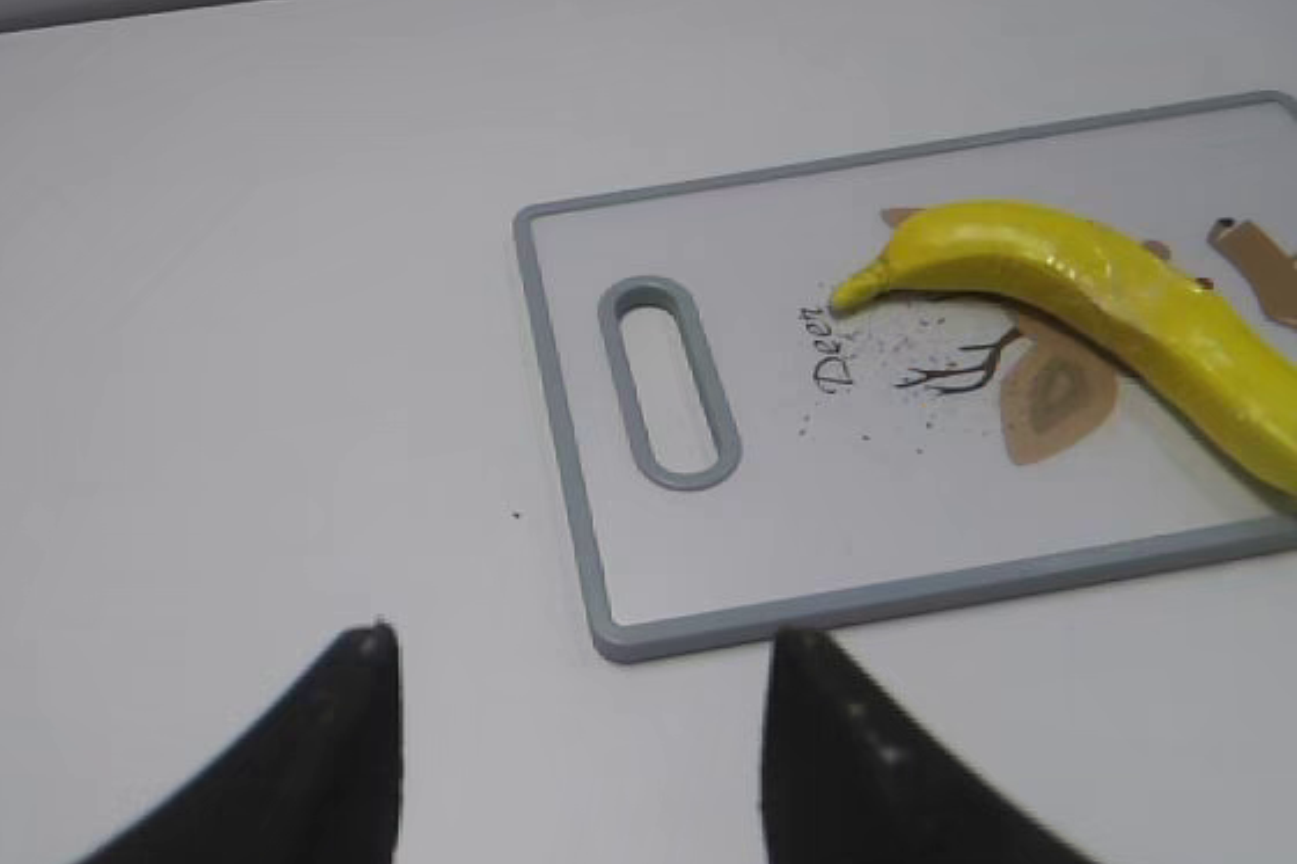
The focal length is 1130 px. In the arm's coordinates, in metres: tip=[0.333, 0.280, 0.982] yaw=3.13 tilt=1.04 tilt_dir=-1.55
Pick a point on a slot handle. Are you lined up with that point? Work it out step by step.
Slot handle: at (670, 381)
Where the gripper would land, going straight down: below the picture
Offset right in the picture: about 0.026 m
Offset up in the picture: about 0.242 m
Picture right, in the arm's axes = (cos(yaw), sin(yaw)) = (cos(3.13), sin(3.13)) = (-1.000, 0.012)
Picture up, in the arm's axes = (-sin(yaw), cos(yaw)) = (-0.012, -1.000)
Move = offset right * picture right + offset up * picture up = 0.026 * (-1.000, 0.012) + 0.242 * (-0.012, -1.000) = (-0.029, -0.242) m
New position = tip + move = (0.333, 0.280) + (-0.029, -0.242) = (0.304, 0.038) m
Length of the move = sqrt((-0.029)^2 + (-0.242)^2) = 0.244 m
Lined up (within 0.02 m)? 0.244 >= 0.02, so no
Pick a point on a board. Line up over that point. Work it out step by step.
Board: at (788, 610)
Where the gripper would land, going straight down: below the picture
Offset right in the picture: about 0.059 m
Offset up in the picture: about 0.137 m
Picture right, in the arm's axes = (cos(yaw), sin(yaw)) = (cos(3.13), sin(3.13)) = (-1.000, 0.012)
Picture up, in the arm's axes = (-sin(yaw), cos(yaw)) = (-0.012, -1.000)
Move = offset right * picture right + offset up * picture up = 0.059 * (-1.000, 0.012) + 0.137 * (-0.012, -1.000) = (-0.061, -0.136) m
New position = tip + move = (0.333, 0.280) + (-0.061, -0.136) = (0.272, 0.144) m
Length of the move = sqrt((-0.061)^2 + (-0.136)^2) = 0.149 m
Lined up to begin with (within 0.02 m)? 0.149 >= 0.02, so no
